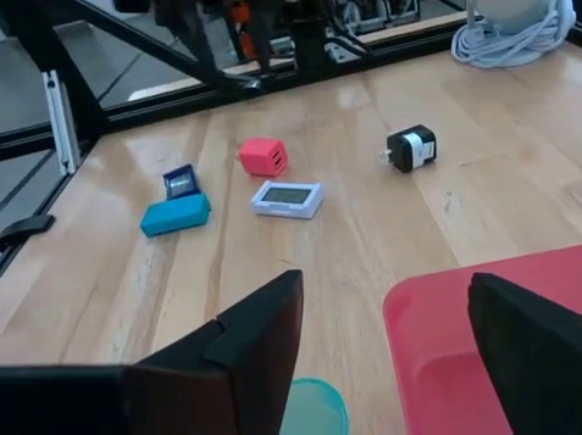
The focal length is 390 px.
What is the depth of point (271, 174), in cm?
42.6
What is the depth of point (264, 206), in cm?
37.4
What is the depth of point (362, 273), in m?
0.302
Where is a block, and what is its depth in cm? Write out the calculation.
Location: (175, 215)
Endpoints: (141, 223), (208, 206)
Size in the image = √((208 − 141)² + (223 − 206)²) = 69 px
True size ≈ 6.7 cm
Depth = focal length × true size ÷ size in the image = 390 × 6.7 ÷ 69 = 37.9 cm
